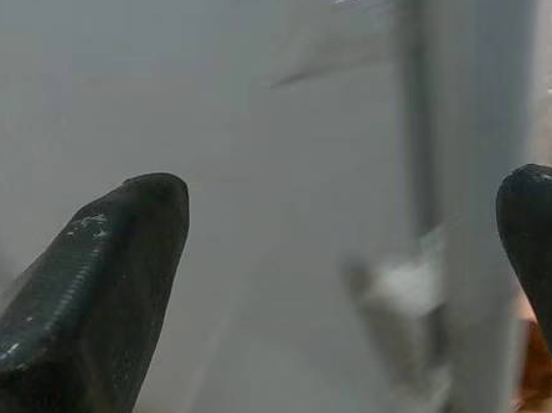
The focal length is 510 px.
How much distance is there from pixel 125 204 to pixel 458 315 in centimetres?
25.0

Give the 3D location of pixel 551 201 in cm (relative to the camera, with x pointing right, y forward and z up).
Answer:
(4.7, 8.2, 0.1)

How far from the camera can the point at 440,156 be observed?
212mm

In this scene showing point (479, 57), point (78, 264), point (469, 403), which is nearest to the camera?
point (78, 264)

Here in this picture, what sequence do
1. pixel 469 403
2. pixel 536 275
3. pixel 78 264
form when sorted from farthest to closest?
1. pixel 469 403
2. pixel 536 275
3. pixel 78 264

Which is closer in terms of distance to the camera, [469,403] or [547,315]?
[547,315]

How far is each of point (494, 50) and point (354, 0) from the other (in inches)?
2.11

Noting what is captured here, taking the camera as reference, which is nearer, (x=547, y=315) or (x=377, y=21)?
(x=547, y=315)

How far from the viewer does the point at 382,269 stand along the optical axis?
0.286 meters

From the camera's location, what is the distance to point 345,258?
295mm

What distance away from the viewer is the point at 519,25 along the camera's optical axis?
163mm

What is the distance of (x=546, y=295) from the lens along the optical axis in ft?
0.273

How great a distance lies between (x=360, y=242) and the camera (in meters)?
0.278

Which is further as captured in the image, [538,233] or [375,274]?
[375,274]

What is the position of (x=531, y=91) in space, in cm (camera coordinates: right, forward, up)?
(9.5, 17.8, 4.3)

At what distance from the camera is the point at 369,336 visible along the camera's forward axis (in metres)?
0.346

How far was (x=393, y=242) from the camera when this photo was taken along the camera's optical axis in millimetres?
265

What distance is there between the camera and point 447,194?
0.226 metres

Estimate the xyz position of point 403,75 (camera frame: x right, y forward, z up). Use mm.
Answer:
(50, 190, 51)

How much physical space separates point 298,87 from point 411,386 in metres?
0.255

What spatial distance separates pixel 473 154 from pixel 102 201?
0.167 metres

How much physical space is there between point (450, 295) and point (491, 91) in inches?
5.19
